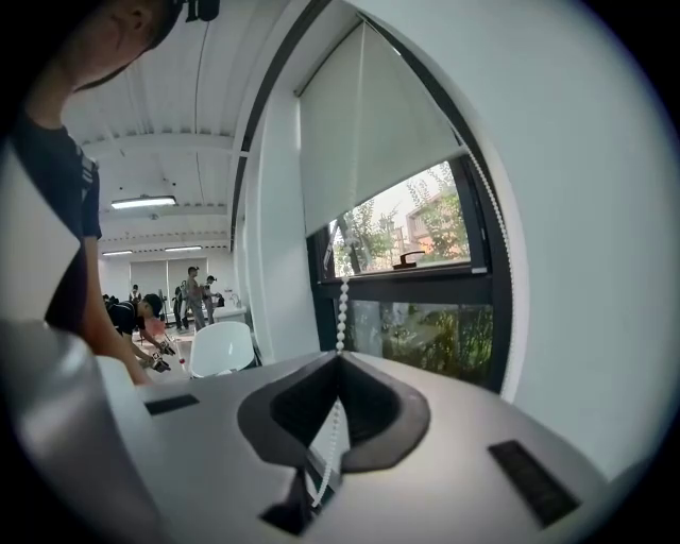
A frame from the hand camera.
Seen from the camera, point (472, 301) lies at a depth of 308 mm.
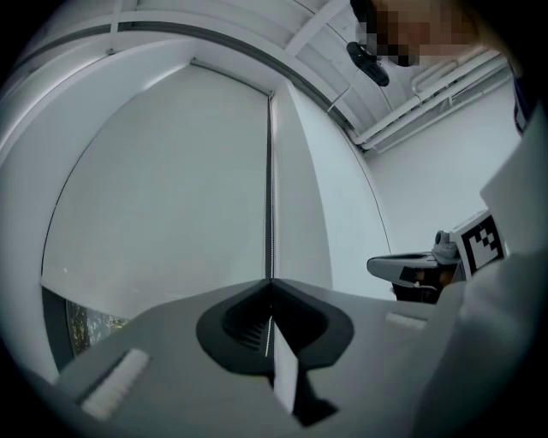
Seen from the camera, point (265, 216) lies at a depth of 495 mm.
